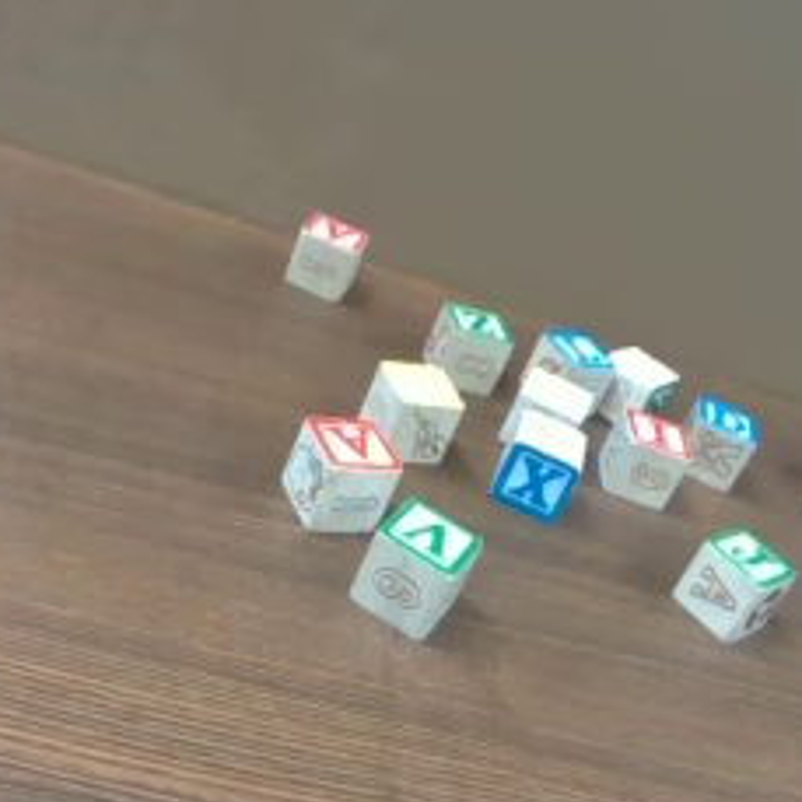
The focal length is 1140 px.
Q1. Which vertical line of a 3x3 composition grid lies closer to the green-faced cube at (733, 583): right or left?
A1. Right

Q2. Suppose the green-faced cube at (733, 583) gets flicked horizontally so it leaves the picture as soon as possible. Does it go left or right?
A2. Right

